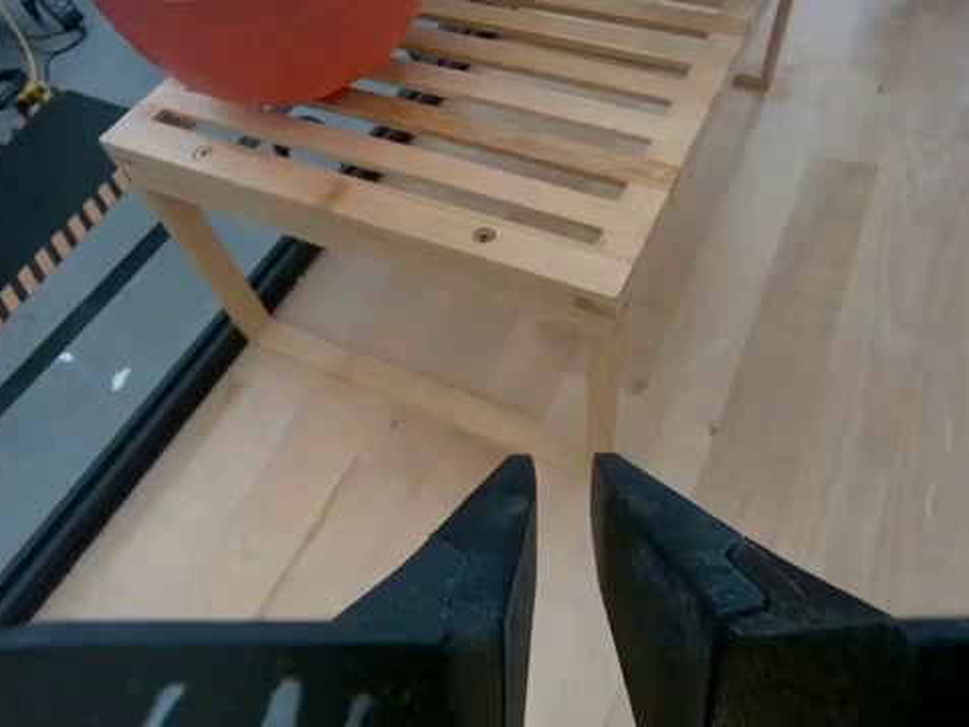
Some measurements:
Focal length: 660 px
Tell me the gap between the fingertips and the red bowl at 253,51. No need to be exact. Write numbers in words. eight inches
